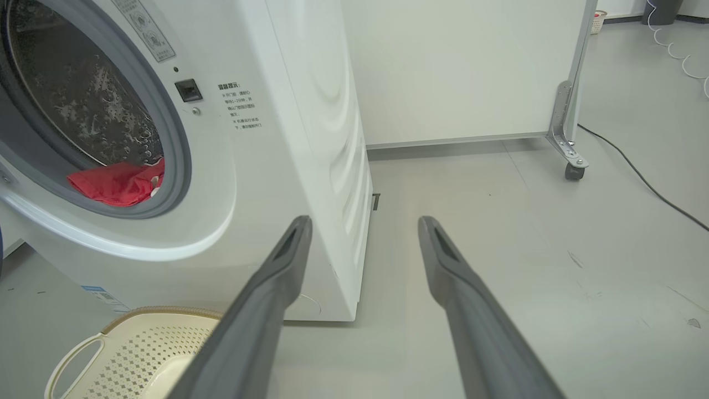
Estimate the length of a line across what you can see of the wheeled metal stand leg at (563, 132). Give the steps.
True size ~ 23.1 cm
Edge pixels: (556, 97), (573, 180)
Size in the image = sqrt((573 - 556)**2 + (180 - 97)**2) = 85 px
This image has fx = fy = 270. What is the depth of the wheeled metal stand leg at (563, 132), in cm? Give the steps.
Depth = focal length * true size / size in the image = 270 * 23.1 / 85 = 73.4 cm
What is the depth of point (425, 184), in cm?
80.4
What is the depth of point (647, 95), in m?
0.98
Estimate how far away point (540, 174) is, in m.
0.75
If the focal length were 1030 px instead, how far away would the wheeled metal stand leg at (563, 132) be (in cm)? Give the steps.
Depth = focal length * true size / size in the image = 1030 * 23.1 / 85 = 279.9 cm
